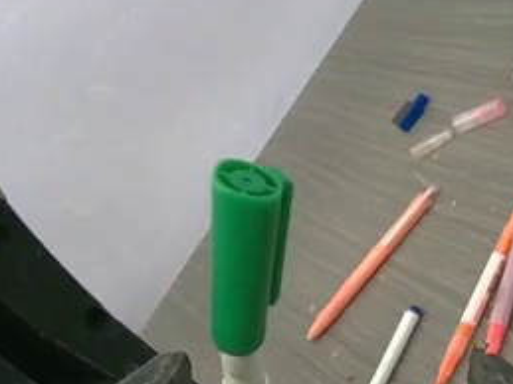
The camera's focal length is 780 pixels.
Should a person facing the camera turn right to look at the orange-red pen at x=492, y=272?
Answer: No
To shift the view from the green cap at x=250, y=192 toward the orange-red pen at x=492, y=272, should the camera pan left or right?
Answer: Right
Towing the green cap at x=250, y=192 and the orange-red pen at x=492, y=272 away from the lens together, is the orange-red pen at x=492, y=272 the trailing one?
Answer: No
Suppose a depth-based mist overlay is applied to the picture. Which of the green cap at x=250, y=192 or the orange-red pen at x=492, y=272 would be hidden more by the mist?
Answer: The orange-red pen
